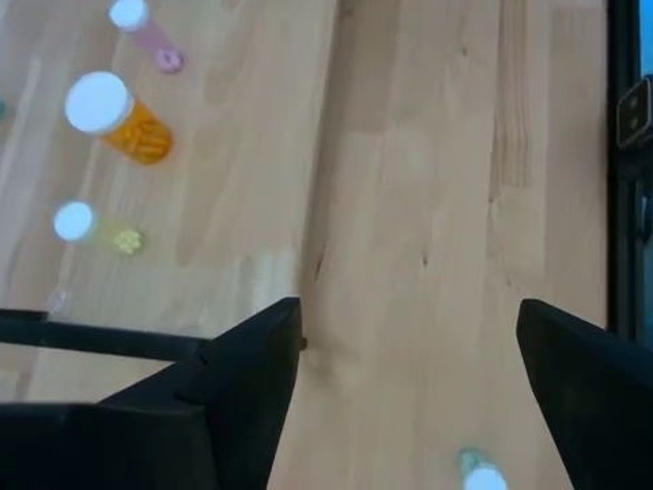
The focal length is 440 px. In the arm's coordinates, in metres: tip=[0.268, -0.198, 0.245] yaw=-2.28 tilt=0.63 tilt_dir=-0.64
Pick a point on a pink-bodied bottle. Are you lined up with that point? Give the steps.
Pink-bodied bottle: at (139, 21)
Going straight down, the gripper lands at: (398, 362)
Gap right in the picture: about -0.187 m
Gap up in the picture: about 0.239 m
Picture right, in the arm's axes = (cos(yaw), sin(yaw)) = (cos(-2.28), sin(-2.28)) = (-0.651, -0.759)
Picture up, in the arm's axes = (-sin(yaw), cos(yaw)) = (0.759, -0.651)
Move = gap right * picture right + gap up * picture up = -0.187 * (-0.651, -0.759) + 0.239 * (0.759, -0.651) = (0.303, -0.014) m
Goal = tip + move = (0.268, -0.198) + (0.303, -0.014) = (0.571, -0.212) m
Distance to move = sqrt(0.303^2 + (-0.014)^2) = 0.303 m
Lined up (within 0.02 m)? 0.303 >= 0.02, so no
